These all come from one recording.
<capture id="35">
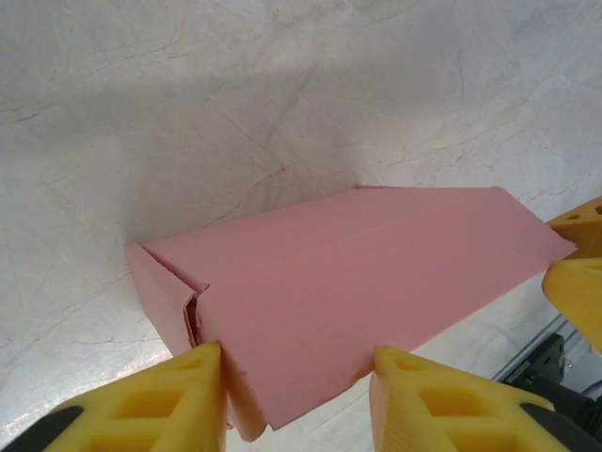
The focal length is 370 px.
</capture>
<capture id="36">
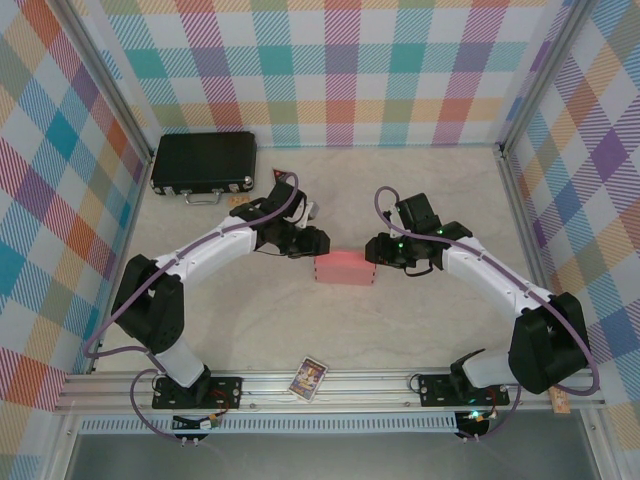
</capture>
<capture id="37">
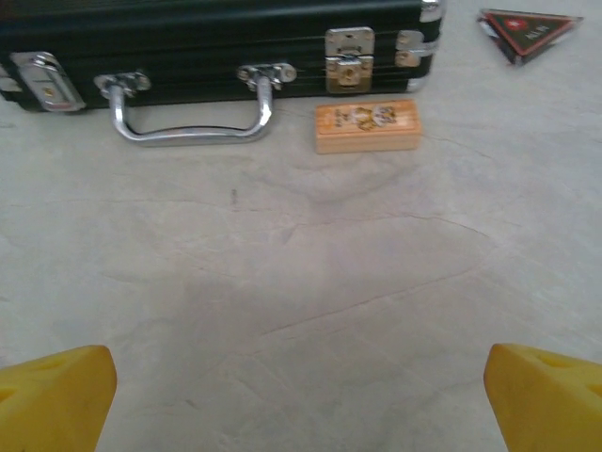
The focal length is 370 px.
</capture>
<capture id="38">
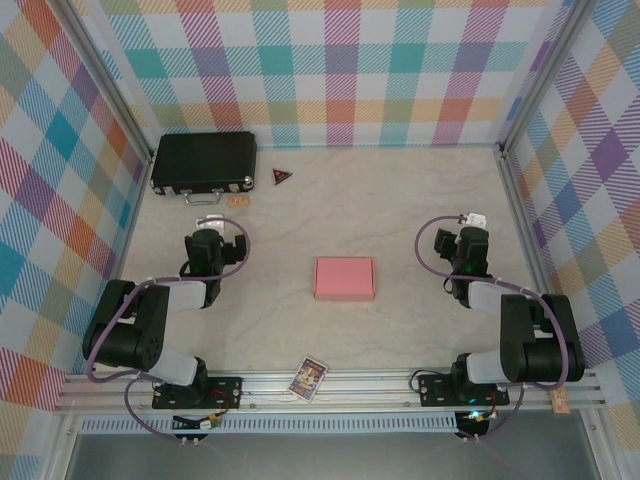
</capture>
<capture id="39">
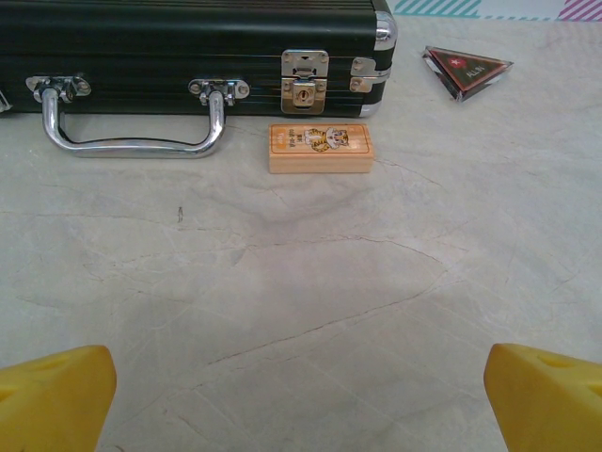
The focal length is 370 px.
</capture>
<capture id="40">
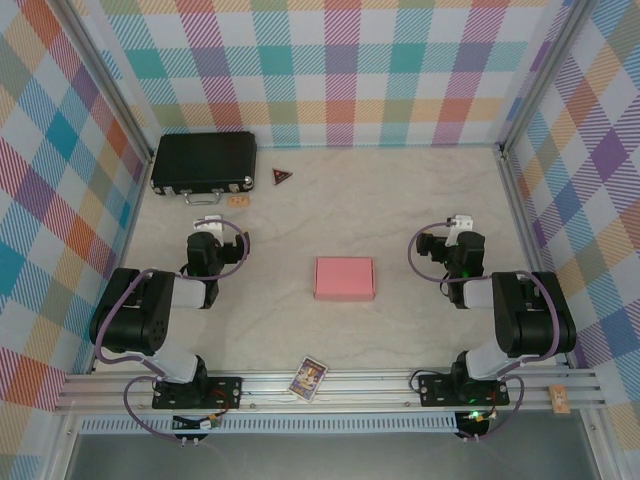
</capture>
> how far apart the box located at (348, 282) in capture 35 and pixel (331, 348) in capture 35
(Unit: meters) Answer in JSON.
{"answer_m": 0.022}
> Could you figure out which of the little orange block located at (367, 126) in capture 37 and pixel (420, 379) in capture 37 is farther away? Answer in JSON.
{"answer": "little orange block located at (367, 126) in capture 37"}
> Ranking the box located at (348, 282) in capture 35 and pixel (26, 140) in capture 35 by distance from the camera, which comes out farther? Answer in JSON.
{"answer": "pixel (26, 140) in capture 35"}
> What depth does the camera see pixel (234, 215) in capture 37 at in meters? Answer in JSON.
{"answer_m": 0.203}
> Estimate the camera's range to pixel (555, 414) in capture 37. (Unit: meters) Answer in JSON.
{"answer_m": 0.070}
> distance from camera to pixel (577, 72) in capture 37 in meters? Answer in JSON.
{"answer_m": 0.243}
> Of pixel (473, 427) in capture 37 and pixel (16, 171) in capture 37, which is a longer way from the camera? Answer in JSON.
{"answer": "pixel (16, 171) in capture 37"}
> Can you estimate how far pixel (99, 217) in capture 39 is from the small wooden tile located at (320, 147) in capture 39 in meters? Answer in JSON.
{"answer_m": 0.126}
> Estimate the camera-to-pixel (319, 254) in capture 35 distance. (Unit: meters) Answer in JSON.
{"answer_m": 0.115}
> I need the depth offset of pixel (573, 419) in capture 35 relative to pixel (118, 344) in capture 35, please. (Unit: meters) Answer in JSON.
{"answer_m": 0.175}
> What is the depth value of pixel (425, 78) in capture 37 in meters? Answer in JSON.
{"answer_m": 0.235}
